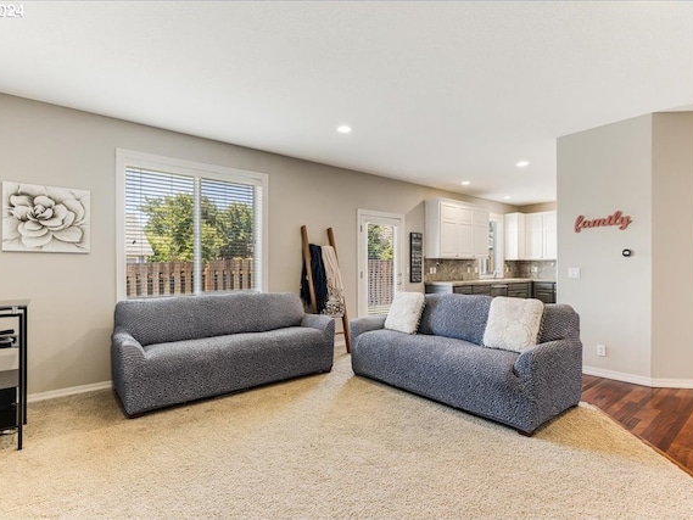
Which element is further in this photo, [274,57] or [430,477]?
[274,57]

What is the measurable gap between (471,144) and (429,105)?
4.40 feet

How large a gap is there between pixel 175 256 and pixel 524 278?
24.7 ft

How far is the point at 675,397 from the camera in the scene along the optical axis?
330 cm

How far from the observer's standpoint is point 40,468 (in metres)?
2.27

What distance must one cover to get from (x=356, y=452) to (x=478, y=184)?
552 centimetres

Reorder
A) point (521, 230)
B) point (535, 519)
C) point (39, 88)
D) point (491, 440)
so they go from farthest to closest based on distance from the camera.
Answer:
point (521, 230) > point (39, 88) > point (491, 440) > point (535, 519)

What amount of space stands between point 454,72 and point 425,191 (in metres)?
4.21

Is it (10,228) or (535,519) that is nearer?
(535,519)

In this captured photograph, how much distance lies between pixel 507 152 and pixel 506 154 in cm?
5

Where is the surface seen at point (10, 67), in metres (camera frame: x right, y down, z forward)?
(-2.42, -1.39, 2.82)

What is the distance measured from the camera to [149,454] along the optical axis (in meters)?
2.42

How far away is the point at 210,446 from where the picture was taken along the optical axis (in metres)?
2.53

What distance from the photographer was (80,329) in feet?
11.9

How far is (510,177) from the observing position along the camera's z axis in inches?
240

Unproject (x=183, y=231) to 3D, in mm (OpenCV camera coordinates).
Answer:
(-1797, -310, 4270)

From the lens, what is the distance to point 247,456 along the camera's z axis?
238 centimetres

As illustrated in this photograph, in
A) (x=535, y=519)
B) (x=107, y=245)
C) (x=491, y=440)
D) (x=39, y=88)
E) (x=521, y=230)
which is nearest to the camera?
(x=535, y=519)

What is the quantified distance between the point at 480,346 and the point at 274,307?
89.8 inches

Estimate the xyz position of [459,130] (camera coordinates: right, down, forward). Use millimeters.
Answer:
(1224, -1390, 4061)

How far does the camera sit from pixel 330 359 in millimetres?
4176

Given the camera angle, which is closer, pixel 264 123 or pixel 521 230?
pixel 264 123

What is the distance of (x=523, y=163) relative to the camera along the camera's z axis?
209 inches
